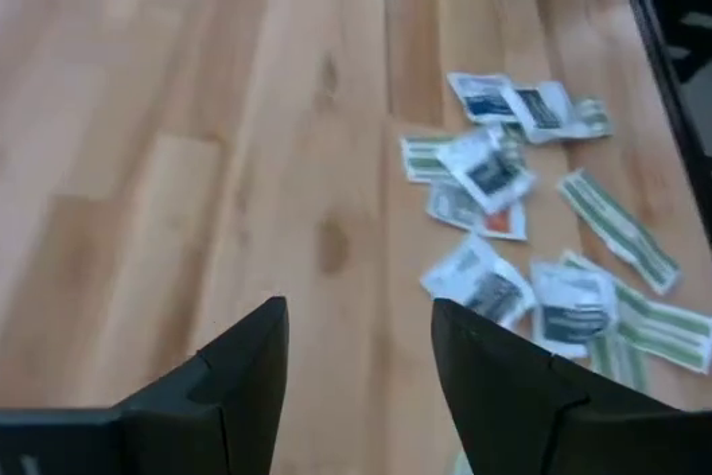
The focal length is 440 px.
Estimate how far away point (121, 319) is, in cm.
20.7
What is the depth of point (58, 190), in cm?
22.9
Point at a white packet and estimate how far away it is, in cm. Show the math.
Position in the image: (474, 277)
Endpoints: (447, 257), (516, 322)
Size in the image = √((516 - 447)² + (322 - 257)²) = 95 px
Physical size ≈ 5.1 cm
Depth = focal length · physical size / size in the image = 440 · 5.1 / 95 = 23.6 cm
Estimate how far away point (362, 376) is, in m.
0.214
